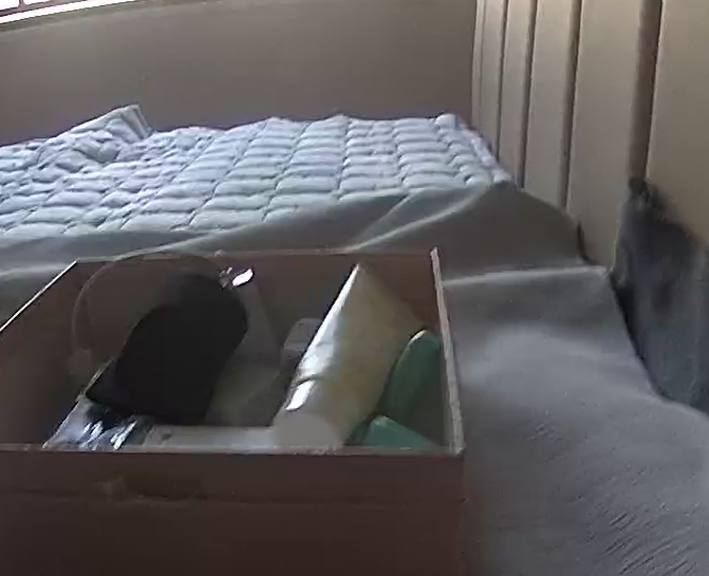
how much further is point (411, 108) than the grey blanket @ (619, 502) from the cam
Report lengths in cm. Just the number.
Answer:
195.6
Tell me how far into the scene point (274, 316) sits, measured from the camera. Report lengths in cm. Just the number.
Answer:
41.1
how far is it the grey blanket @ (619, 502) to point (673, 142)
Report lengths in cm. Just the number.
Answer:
22.9
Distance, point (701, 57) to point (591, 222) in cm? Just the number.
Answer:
23.1
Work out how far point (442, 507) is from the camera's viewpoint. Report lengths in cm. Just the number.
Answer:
22.8
